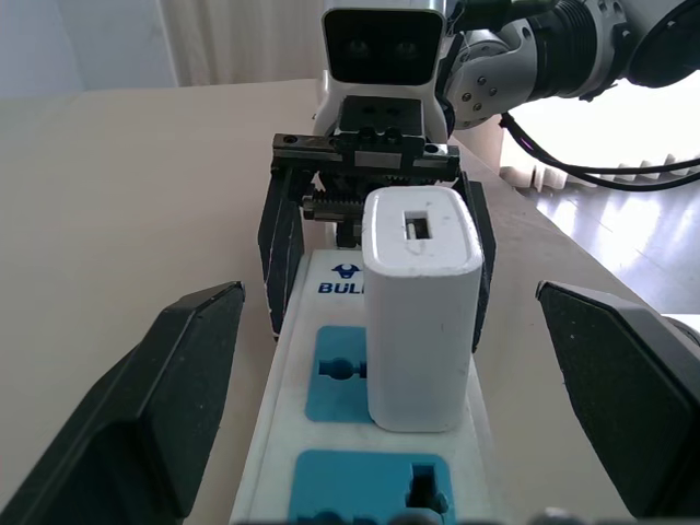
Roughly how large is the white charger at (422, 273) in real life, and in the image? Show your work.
Physical size ~ 5.8 cm
Endpoints: (420, 187), (427, 431)
Size in the image = sqrt((427 - 420)**2 + (431 - 187)**2) = 244 px
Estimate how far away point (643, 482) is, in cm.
6.7
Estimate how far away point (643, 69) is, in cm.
25.8
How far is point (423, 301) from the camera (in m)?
0.084
